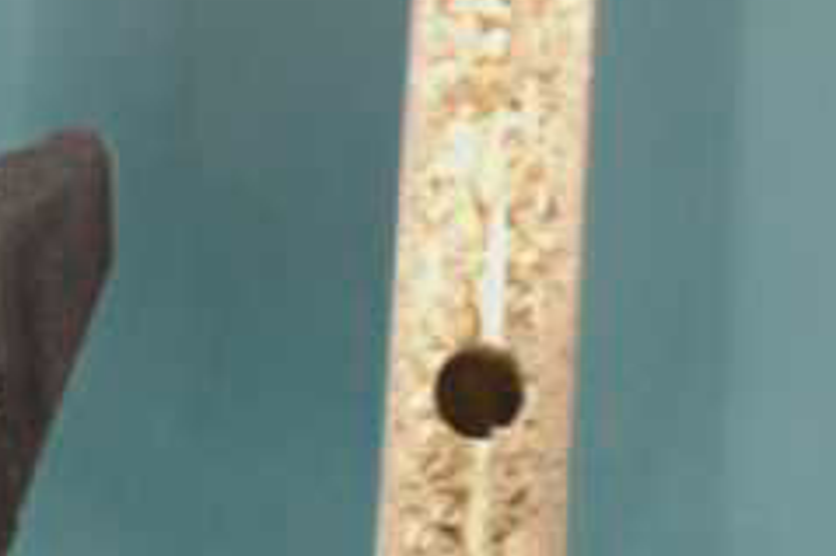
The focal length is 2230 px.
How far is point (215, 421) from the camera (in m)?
0.228
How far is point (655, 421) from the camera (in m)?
0.229
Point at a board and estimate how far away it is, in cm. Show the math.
Position in the image: (501, 40)
Endpoints: (412, 40), (594, 50)
Span in the image = √((594 - 412)² + (50 - 40)²) = 182 px
True span ≈ 1.5 cm
Depth = focal length × true span / span in the image = 2230 × 1.5 / 182 = 18.4 cm
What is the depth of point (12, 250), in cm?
14.4
